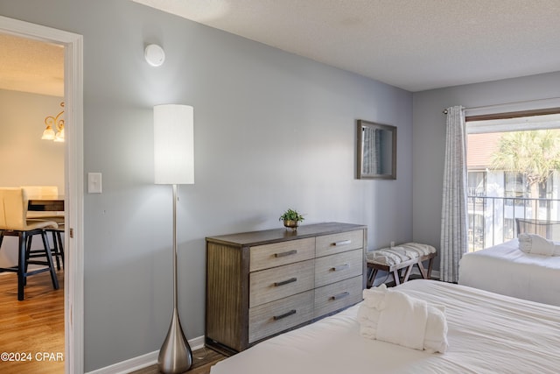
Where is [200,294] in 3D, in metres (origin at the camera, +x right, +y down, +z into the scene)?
(-0.59, 0.80, 2.90)

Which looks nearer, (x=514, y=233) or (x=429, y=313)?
(x=429, y=313)

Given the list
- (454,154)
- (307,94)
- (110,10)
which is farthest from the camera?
(454,154)

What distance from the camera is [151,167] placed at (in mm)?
2639

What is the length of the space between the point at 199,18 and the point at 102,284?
1.91 meters

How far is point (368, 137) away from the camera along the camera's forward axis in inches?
177

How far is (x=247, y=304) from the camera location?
2631mm

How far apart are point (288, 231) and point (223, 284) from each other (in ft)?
2.40

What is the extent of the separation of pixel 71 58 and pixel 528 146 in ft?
15.8

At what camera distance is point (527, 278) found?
2.92 m

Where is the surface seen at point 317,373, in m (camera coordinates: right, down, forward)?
(0.13, 0.63, 1.33)

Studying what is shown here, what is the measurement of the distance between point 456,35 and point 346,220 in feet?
6.63

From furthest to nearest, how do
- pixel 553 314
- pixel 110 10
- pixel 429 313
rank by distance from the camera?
pixel 110 10 > pixel 553 314 > pixel 429 313

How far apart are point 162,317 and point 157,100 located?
4.88 feet

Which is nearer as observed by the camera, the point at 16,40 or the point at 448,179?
the point at 16,40

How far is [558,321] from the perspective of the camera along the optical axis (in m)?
1.84

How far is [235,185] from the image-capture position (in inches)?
123

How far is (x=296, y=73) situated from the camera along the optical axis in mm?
3613

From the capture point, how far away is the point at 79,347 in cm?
232

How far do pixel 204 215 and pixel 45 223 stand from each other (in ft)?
8.13

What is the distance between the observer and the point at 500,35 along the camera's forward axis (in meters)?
3.07

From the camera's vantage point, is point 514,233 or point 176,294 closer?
point 176,294

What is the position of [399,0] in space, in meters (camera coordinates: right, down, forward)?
(0.76, -1.18, 2.48)
